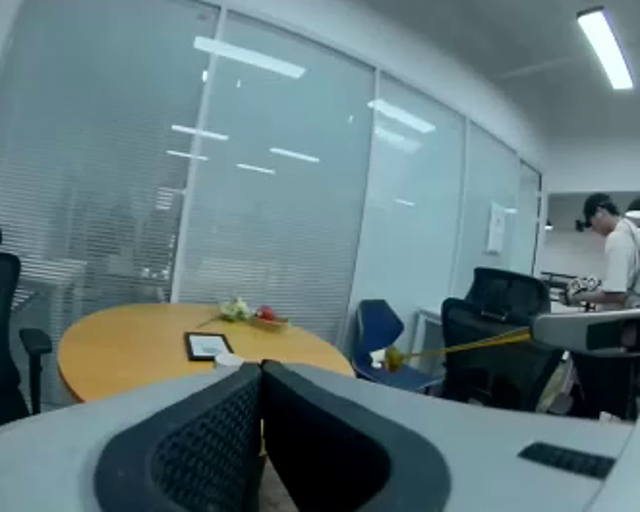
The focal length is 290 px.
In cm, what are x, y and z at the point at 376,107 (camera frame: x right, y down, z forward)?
(40.5, -97.1, 182.1)

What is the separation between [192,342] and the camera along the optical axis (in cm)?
91.8

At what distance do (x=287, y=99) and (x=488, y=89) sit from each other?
7.319 feet

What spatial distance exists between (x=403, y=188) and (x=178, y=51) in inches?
64.76

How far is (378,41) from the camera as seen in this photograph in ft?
5.822

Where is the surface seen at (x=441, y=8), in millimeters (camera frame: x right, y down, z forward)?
(1213, -2121, 2073)

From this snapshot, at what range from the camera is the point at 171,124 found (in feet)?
3.942

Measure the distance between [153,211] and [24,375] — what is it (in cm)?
112.8

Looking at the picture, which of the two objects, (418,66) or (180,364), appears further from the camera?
(418,66)

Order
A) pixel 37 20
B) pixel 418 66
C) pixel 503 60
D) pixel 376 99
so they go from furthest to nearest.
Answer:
1. pixel 503 60
2. pixel 418 66
3. pixel 376 99
4. pixel 37 20

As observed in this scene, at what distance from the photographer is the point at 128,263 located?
120.3 cm

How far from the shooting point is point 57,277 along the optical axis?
102.7 centimetres

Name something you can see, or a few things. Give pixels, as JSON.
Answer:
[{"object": "spoon", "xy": [474, 344]}]

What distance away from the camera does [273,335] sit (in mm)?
1202

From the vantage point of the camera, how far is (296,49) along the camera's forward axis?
1481 mm

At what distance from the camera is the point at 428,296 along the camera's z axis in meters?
2.310

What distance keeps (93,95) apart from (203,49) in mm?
625

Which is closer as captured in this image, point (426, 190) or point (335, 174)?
point (335, 174)
